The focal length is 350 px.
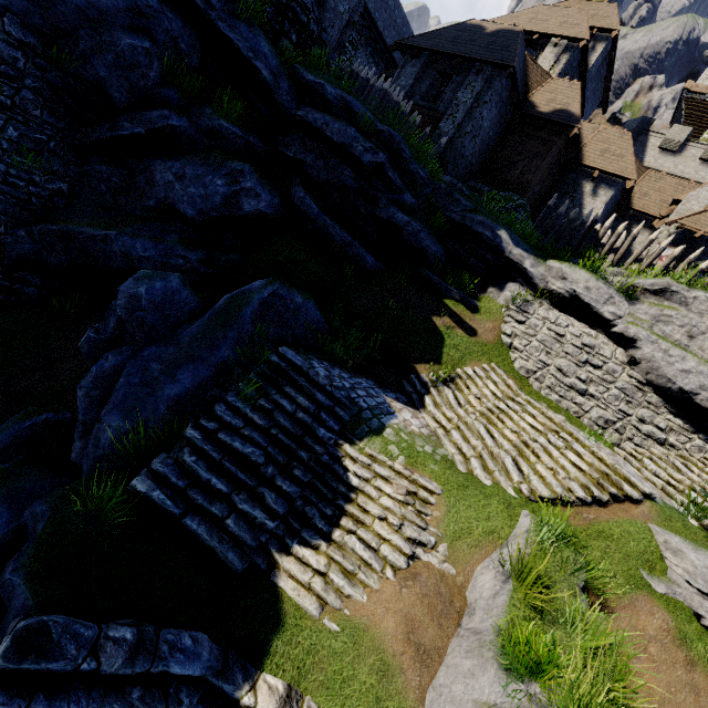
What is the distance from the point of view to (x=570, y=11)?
2178cm

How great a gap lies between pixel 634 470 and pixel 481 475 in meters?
5.29

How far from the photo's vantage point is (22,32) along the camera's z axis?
7895 millimetres

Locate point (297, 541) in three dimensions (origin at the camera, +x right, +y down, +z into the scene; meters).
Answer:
(-0.94, 3.10, 5.86)

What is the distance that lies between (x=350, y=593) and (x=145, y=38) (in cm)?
1284

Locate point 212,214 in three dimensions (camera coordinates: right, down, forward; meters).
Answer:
(-3.86, -3.83, 9.70)

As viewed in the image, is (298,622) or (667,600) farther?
(667,600)

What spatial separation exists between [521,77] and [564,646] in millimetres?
22879

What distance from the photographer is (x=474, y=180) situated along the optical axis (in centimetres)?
1917

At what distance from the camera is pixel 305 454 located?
6844 mm

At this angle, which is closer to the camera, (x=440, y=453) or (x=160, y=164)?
(x=440, y=453)

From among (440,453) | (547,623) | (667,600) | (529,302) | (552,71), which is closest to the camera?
(547,623)

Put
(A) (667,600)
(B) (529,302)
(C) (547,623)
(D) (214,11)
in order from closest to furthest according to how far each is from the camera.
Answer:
1. (C) (547,623)
2. (A) (667,600)
3. (D) (214,11)
4. (B) (529,302)

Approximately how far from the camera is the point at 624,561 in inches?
234

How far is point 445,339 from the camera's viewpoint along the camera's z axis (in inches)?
481

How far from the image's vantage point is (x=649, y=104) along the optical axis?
70.2 metres

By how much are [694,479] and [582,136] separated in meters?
19.9

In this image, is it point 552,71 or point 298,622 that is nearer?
point 298,622

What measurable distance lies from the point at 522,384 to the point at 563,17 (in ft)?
80.7

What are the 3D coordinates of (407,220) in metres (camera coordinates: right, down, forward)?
(1.77, -4.40, 11.70)

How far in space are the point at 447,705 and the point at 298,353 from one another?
6626 millimetres

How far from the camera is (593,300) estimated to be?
11.7 meters

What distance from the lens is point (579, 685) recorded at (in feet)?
12.9
